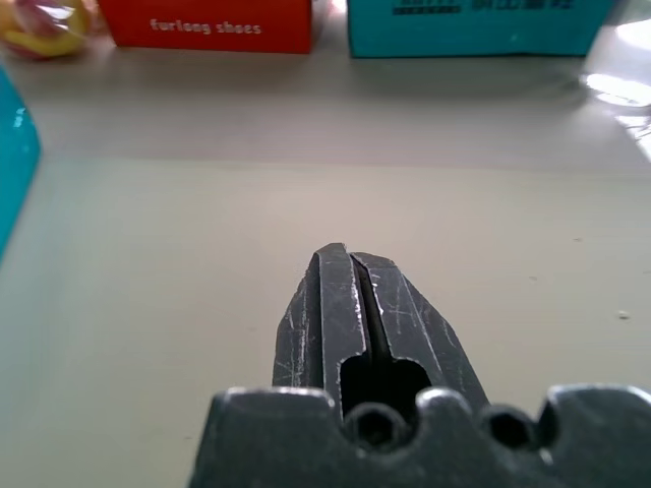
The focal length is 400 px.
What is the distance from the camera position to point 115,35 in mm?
274

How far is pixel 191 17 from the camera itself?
26.6cm

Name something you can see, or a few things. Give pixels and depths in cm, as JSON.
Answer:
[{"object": "red box", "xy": [209, 22], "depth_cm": 26.7}]

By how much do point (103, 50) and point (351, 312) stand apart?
314mm

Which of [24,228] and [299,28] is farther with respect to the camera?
[299,28]

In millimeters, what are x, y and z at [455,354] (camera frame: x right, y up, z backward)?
(21, -18, -64)

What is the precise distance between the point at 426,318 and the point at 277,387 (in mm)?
28

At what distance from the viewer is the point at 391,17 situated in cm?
25.2

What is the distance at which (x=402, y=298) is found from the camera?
7.2 centimetres

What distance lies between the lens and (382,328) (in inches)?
2.62

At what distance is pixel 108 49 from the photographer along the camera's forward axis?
0.290 metres

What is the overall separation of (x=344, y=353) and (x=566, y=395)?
0.030 m

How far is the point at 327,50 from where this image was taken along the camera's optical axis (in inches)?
10.91

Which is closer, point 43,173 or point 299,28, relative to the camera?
point 43,173

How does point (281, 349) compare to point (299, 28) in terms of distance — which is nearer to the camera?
point (281, 349)

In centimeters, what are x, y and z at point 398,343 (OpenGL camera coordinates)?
(1.2, -1.6, -6.3)

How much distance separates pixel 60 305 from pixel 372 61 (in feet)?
0.753

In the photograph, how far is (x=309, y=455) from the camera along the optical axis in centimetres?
4.9
